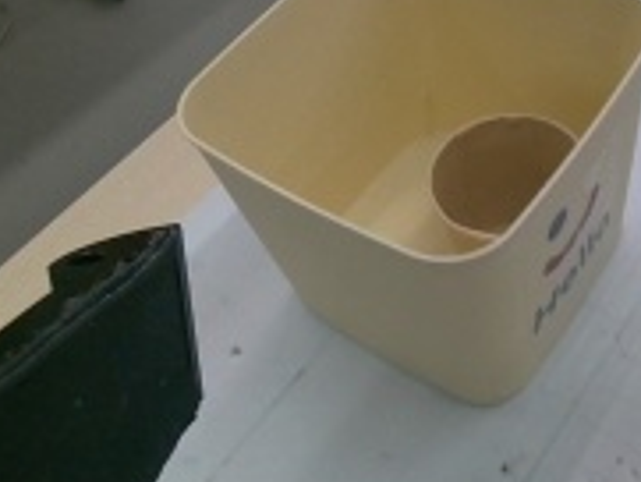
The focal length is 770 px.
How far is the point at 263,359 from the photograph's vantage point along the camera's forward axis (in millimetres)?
414

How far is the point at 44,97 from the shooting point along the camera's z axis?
1.647 m

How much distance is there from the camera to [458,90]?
433 mm

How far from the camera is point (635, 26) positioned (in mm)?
308

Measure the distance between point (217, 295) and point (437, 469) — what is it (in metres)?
0.160

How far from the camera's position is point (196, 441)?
398mm

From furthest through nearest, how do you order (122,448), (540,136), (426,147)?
(426,147)
(540,136)
(122,448)

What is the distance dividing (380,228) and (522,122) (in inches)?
4.56

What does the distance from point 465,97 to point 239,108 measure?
14.3 cm

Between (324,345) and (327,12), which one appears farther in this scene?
(324,345)

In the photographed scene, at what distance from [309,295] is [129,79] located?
1322 mm

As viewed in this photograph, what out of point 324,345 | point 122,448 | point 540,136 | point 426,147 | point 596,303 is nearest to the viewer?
point 122,448

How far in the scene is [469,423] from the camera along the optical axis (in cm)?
36.3

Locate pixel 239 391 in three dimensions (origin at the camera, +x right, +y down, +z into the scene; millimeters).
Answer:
(-39, 76, 407)

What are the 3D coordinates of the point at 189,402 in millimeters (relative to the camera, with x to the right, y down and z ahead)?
(-14, 18, 94)

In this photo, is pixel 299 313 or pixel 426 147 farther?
pixel 426 147

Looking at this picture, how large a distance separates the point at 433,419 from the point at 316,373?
66 mm

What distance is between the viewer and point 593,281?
1.245ft

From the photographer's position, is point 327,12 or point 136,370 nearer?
point 136,370

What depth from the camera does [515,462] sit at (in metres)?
0.346

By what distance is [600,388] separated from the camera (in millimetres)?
355

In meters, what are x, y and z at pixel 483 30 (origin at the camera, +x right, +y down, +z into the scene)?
(0.082, -0.107, 0.380)

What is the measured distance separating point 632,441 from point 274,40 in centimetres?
24.4
